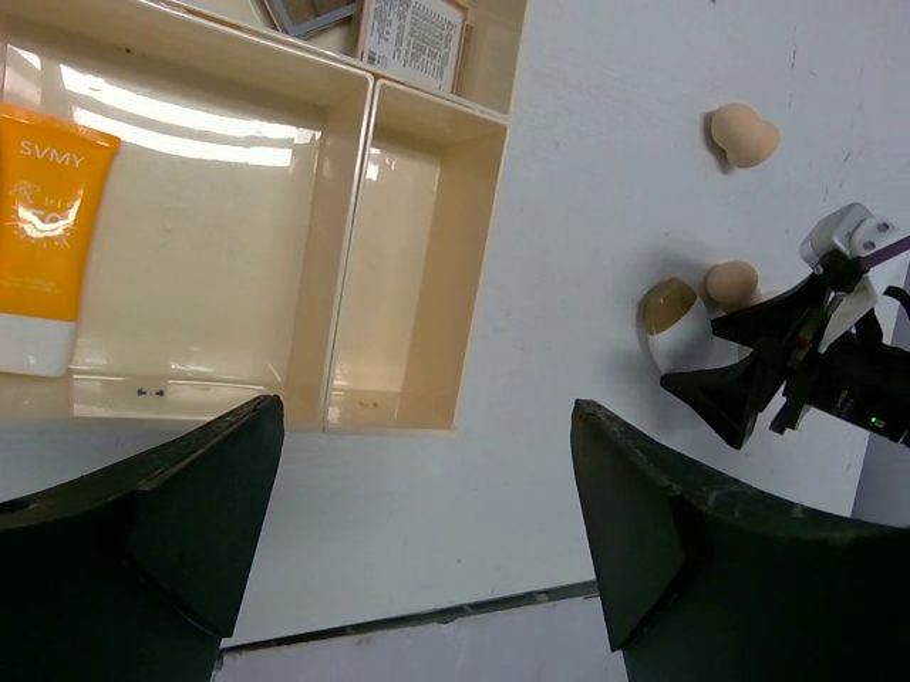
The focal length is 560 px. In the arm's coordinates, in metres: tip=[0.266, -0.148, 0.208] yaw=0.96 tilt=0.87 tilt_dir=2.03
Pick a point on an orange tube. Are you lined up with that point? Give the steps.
Orange tube: at (54, 162)
Going straight down, the gripper lands at: (269, 330)
Offset right in the picture ≈ -0.094 m
Offset up in the picture ≈ 0.082 m
Picture right, in the arm's axes = (cos(yaw), sin(yaw)) = (cos(0.96), sin(0.96)) = (0.574, 0.819)
Picture up, in the arm's axes = (-sin(yaw), cos(yaw)) = (-0.819, 0.574)
Move = offset right × picture right + offset up × picture up = -0.094 × (0.574, 0.819) + 0.082 × (-0.819, 0.574) = (-0.121, -0.030) m
New position = tip + move = (0.266, -0.148) + (-0.121, -0.030) = (0.145, -0.178) m
Length of the move = √((-0.121)² + (-0.030)²) = 0.125 m
Lined up (within 0.02 m)? 0.125 ≥ 0.02, so no
